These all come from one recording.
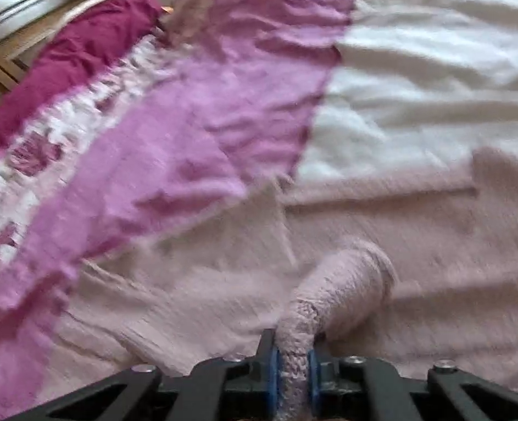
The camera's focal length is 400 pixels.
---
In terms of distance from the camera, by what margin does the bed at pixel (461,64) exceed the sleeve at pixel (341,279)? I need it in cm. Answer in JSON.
{"value_cm": 17.4}

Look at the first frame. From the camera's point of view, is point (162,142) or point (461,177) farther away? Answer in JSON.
{"value": "point (162,142)"}

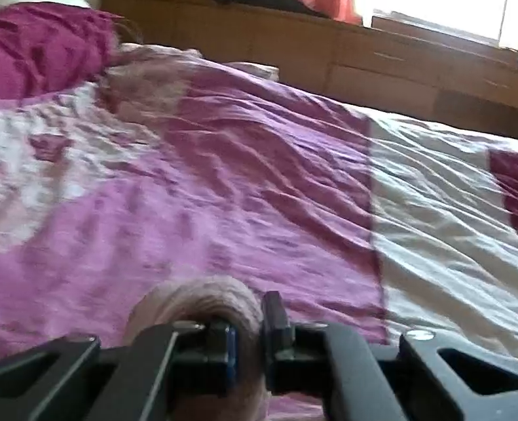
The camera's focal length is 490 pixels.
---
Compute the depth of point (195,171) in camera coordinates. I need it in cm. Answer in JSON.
{"value_cm": 82.9}

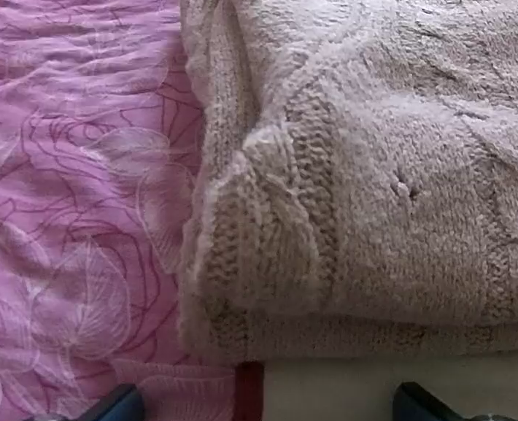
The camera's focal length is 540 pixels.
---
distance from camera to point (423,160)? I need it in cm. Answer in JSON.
{"value_cm": 13.6}

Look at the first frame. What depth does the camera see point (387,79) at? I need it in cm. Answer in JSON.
{"value_cm": 38.0}

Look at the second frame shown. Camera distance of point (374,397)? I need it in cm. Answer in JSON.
{"value_cm": 7.3}

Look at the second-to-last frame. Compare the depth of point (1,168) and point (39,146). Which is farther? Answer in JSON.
{"value": "point (39,146)"}

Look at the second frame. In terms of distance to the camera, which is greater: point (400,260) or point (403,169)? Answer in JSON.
{"value": "point (403,169)"}

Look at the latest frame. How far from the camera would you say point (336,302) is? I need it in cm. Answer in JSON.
{"value_cm": 12.1}

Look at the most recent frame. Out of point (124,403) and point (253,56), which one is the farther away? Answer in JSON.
{"value": "point (253,56)"}

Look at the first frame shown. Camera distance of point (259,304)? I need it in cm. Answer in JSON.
{"value_cm": 23.7}

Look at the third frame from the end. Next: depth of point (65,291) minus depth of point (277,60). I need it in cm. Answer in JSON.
{"value_cm": -23.1}

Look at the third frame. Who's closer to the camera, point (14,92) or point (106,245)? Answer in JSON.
{"value": "point (106,245)"}

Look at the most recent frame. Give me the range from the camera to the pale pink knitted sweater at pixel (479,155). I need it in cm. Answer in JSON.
{"value_cm": 14.0}

